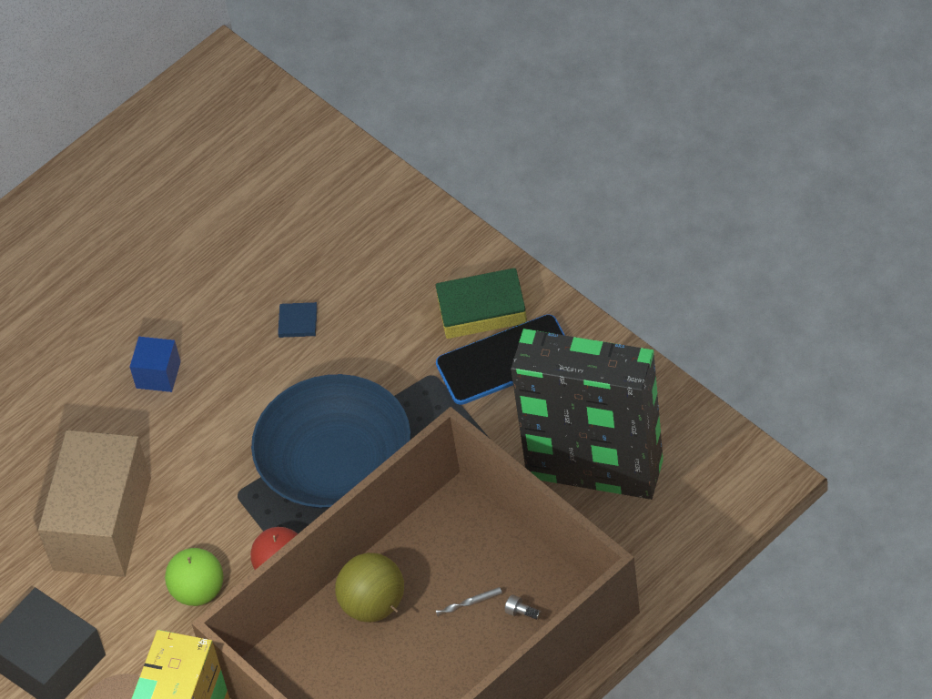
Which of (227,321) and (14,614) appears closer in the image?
(14,614)

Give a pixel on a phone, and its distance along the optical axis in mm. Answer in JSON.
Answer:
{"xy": [487, 361], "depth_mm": 4153}

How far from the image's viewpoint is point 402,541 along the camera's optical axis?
158.31 inches

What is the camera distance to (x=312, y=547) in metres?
3.92

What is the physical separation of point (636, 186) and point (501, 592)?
1433mm

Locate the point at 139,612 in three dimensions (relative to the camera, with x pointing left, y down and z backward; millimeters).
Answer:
(380, 306, -4005)

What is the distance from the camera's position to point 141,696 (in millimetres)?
3750

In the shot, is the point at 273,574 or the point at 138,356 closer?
the point at 273,574

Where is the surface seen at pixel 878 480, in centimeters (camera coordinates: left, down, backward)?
(-59.1, 18.7, -492.5)

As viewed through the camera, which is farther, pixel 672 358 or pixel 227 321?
pixel 672 358

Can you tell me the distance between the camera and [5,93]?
14.008 feet

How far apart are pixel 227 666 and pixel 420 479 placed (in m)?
0.34

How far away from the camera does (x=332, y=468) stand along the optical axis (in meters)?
4.09

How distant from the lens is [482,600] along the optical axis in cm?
395.9

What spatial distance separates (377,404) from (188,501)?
252mm

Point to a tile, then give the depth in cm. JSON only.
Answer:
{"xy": [298, 319], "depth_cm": 421.9}

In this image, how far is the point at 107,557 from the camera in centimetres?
400.2

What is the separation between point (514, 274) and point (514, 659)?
602 mm

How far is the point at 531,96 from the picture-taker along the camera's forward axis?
5.40 meters
